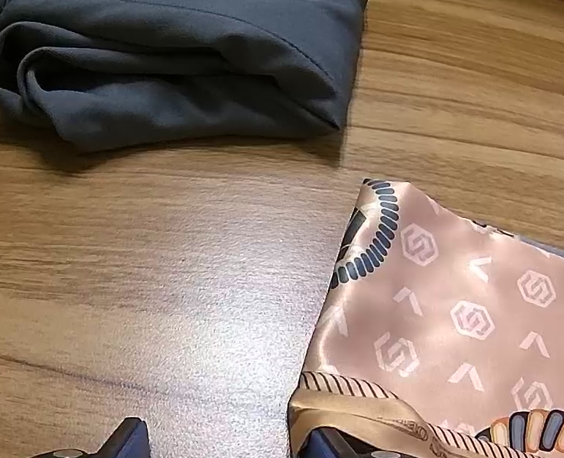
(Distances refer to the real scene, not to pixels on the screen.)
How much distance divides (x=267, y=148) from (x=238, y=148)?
1.3 centimetres

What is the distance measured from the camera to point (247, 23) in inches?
9.00

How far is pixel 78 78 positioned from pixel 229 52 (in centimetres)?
7.2

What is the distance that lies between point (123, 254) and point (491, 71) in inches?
10.03

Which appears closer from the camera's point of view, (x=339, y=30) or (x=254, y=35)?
(x=254, y=35)

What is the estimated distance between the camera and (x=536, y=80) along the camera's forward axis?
1.072ft

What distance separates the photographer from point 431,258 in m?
0.217

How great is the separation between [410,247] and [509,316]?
0.161 ft

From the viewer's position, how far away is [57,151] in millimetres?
246

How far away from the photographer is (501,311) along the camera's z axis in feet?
0.673

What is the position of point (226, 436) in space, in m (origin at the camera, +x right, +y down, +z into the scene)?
(-0.017, 0.066, 0.164)

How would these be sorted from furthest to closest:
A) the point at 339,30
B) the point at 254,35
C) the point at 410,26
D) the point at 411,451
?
1. the point at 410,26
2. the point at 339,30
3. the point at 254,35
4. the point at 411,451

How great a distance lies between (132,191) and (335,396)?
12.5 centimetres

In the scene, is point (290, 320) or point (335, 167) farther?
point (335, 167)

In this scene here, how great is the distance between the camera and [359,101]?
0.939 ft

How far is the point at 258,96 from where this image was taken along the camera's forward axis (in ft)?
0.814

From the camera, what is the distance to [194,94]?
9.74 inches

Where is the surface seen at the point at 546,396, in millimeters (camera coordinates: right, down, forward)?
(101, 59, 181)

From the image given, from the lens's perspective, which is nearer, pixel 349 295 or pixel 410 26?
pixel 349 295

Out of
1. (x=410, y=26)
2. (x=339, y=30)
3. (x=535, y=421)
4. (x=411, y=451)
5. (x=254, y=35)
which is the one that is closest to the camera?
(x=411, y=451)

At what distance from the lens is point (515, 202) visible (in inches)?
9.75

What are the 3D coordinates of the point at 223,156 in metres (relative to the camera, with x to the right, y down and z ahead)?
(-0.026, -0.034, 0.249)

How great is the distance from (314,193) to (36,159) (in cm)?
13.2
